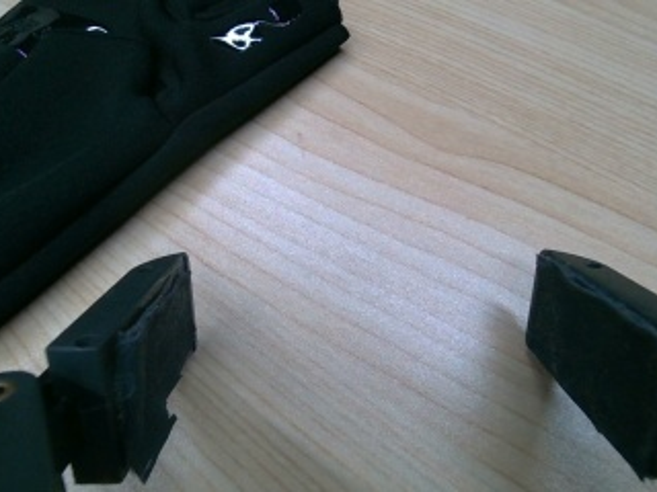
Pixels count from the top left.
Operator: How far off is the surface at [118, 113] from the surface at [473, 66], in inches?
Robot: It's about 4.4 in.
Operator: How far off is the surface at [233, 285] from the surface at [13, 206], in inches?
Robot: It's about 2.1 in.
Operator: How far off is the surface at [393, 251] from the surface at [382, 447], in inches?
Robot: It's about 1.9 in.
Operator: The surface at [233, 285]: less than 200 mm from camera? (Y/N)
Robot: Y
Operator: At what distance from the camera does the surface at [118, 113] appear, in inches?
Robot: Somewhere near 4.7 in.
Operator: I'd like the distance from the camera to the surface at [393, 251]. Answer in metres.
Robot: The depth is 0.116 m.
